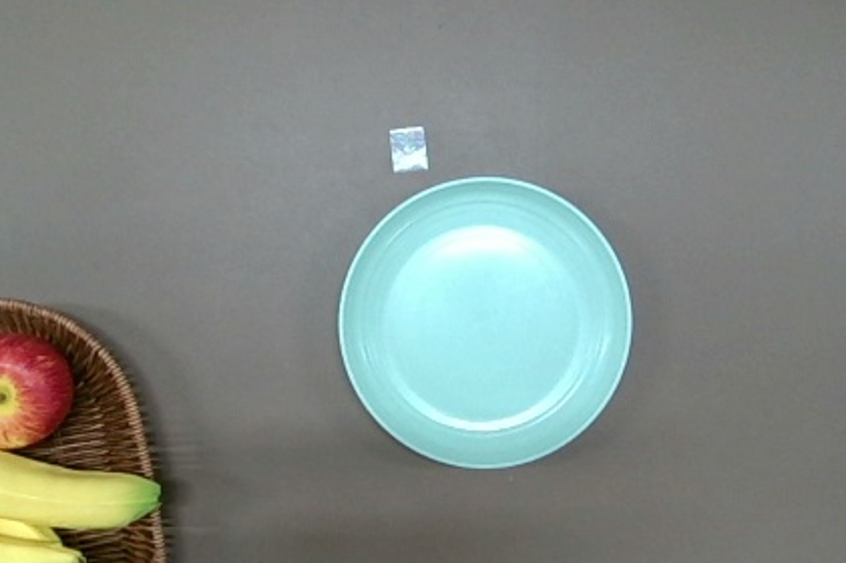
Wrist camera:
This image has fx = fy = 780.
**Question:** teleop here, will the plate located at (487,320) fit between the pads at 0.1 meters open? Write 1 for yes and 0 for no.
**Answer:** 0

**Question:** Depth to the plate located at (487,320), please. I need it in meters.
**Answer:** 0.542 meters

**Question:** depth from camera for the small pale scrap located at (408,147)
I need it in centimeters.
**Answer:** 54.1 centimeters

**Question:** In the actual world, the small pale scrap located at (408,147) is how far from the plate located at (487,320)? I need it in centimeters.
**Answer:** 13.2 centimeters

